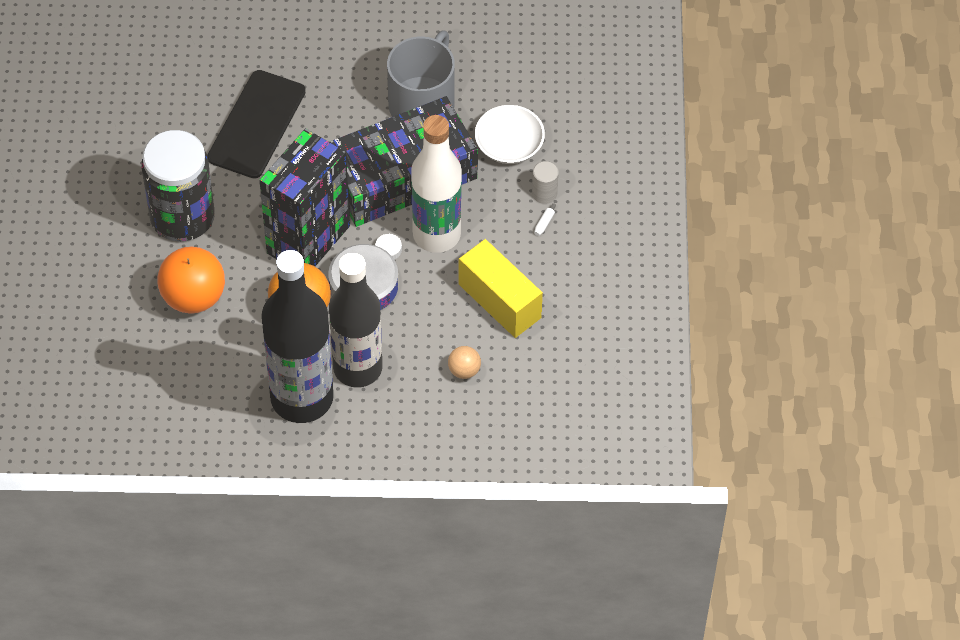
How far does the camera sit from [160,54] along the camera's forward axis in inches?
145.64

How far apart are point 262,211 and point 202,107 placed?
0.257m

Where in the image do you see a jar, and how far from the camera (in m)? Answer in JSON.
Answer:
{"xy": [178, 185], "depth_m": 3.445}

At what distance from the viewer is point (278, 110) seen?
364.5 cm

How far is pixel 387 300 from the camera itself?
349.0 centimetres

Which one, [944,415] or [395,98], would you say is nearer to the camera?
[395,98]

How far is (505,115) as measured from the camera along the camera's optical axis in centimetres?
363.8

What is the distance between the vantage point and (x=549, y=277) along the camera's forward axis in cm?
352.9

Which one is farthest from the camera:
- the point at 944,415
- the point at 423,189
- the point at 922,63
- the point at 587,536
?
the point at 922,63

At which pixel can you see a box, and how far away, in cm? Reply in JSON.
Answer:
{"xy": [394, 157], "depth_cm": 353.9}

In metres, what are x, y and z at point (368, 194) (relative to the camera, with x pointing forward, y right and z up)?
(3.516, -0.137, 0.154)

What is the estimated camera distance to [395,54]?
11.843ft

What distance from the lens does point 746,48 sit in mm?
4783

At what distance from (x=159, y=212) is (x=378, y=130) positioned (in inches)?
11.47

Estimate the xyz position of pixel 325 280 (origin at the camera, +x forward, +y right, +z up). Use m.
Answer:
(3.462, -0.187, 0.048)

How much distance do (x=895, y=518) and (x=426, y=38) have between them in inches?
47.11

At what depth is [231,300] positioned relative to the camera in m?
3.508

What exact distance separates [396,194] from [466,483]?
60.7 centimetres

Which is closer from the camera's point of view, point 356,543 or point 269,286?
point 356,543
